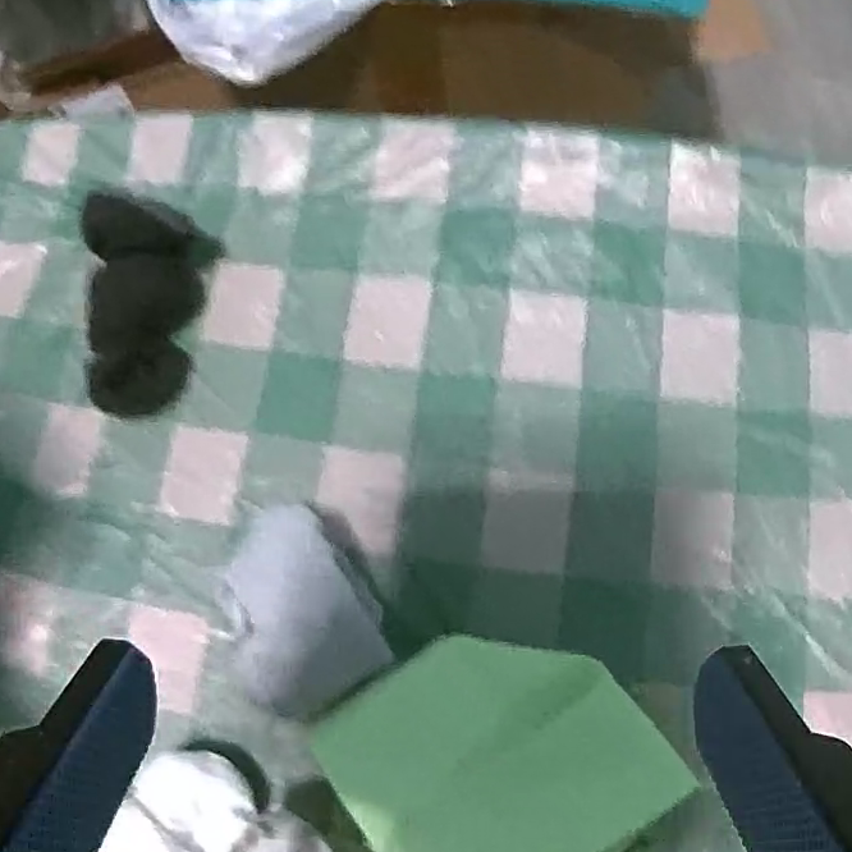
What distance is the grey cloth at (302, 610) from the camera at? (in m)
0.222
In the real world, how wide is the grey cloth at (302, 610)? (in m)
0.041
